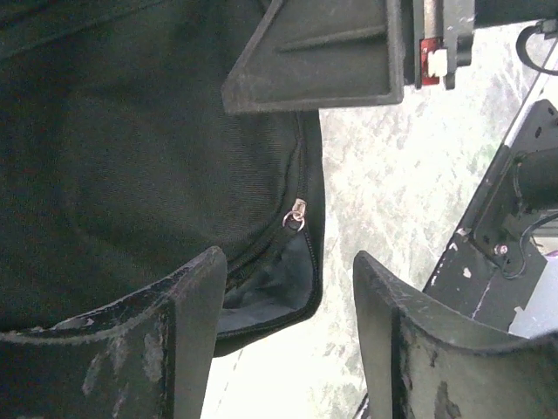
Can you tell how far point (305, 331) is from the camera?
308 mm.

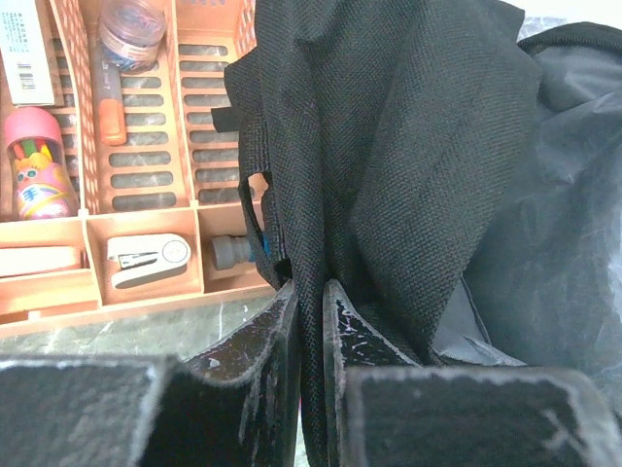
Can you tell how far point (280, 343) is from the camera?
87 mm.

